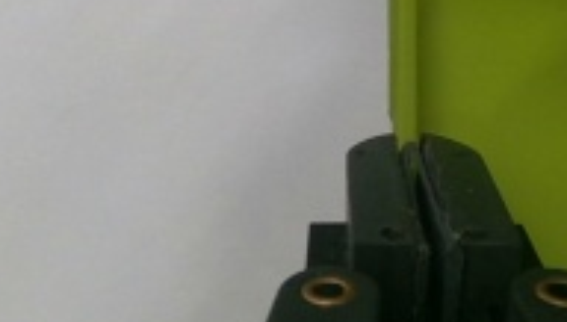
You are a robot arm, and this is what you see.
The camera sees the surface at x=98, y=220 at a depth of 27.3 cm.
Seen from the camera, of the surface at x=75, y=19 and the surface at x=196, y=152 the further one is the surface at x=75, y=19.
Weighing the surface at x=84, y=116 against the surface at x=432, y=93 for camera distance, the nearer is the surface at x=432, y=93.
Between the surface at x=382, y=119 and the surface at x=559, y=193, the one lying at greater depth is the surface at x=382, y=119.
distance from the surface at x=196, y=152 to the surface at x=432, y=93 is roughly 18.1 cm
